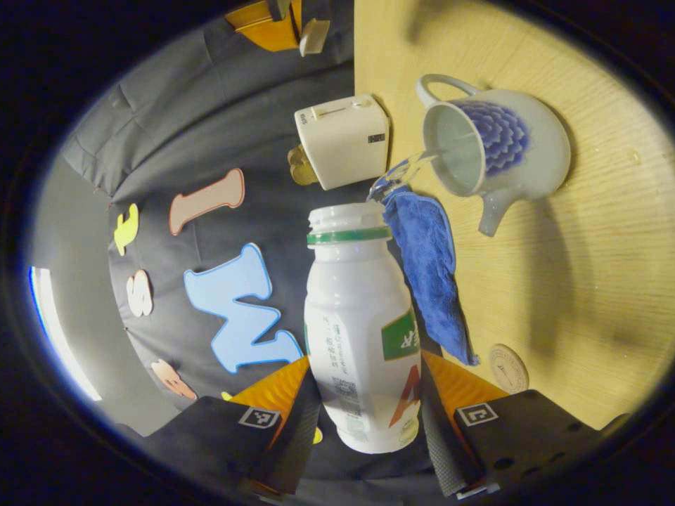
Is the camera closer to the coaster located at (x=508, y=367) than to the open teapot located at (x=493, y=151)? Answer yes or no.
no
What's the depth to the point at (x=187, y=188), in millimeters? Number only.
642
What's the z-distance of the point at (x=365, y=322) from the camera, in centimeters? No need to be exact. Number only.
8
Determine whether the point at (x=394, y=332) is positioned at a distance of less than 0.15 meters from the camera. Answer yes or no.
yes
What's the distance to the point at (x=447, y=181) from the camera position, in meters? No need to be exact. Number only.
0.11
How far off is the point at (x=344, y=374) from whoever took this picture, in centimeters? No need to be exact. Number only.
9
